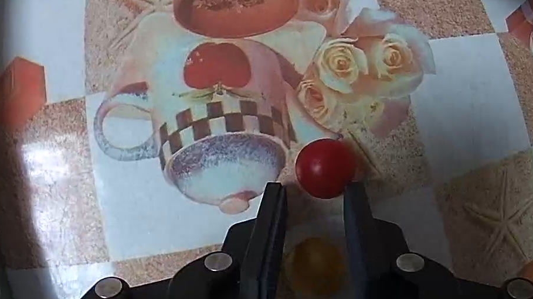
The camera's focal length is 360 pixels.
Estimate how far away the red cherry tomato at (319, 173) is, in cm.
13.3
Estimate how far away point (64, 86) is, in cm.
12.0
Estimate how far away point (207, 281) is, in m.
0.068
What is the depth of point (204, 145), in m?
0.128
